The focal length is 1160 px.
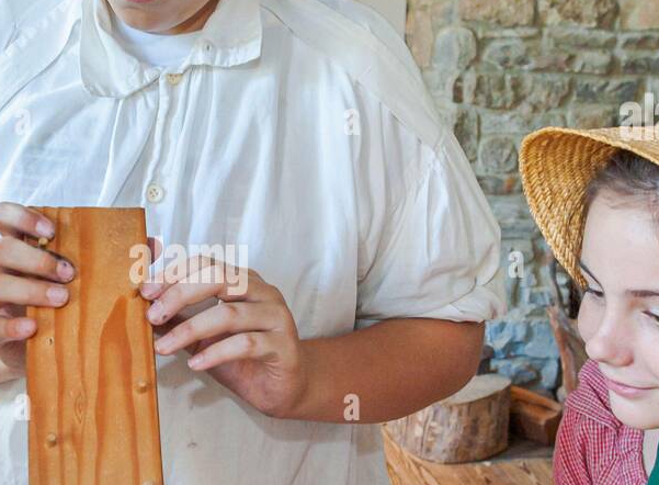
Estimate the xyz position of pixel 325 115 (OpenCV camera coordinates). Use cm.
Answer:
(0, -11, 99)

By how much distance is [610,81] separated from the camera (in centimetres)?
386

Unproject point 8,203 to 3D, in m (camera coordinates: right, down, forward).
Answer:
(-0.22, -0.03, 0.77)

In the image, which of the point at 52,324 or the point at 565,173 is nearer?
the point at 52,324

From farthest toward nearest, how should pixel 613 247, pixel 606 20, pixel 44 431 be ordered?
pixel 606 20 > pixel 613 247 > pixel 44 431

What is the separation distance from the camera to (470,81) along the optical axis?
12.4 feet

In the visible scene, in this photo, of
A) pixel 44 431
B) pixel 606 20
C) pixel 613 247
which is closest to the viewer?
pixel 44 431

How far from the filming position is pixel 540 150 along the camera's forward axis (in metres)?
0.98

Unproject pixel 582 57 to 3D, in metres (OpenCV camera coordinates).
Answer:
(0.79, -0.58, 3.84)

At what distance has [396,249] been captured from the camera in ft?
3.28

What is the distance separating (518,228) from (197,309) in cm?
312

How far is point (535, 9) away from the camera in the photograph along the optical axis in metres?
3.79

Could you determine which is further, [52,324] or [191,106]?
[191,106]

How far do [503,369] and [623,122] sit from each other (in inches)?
34.3

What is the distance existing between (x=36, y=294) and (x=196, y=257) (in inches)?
4.5

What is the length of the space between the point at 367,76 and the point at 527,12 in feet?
9.57

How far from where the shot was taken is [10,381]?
3.06 feet

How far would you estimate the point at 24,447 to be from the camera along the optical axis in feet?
3.06

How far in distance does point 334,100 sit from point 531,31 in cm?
294

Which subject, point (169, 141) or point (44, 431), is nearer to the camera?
point (44, 431)

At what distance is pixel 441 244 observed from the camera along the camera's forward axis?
0.99 metres

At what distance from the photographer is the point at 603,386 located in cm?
108

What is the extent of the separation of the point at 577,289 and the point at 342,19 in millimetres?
313
